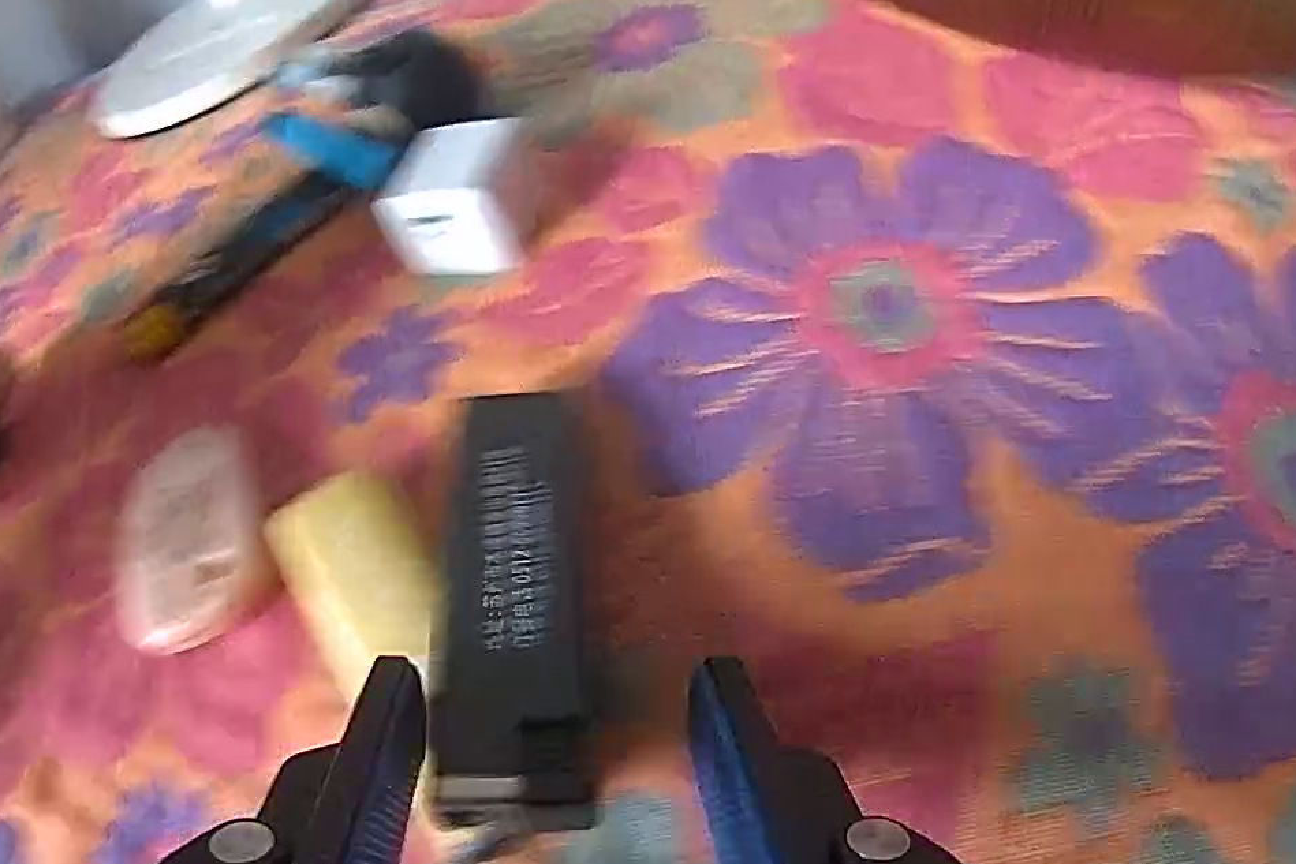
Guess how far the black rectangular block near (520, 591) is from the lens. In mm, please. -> The black rectangular block near (520, 591) sits about 127 mm away.
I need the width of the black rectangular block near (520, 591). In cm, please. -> Around 2.3 cm, I'd say.
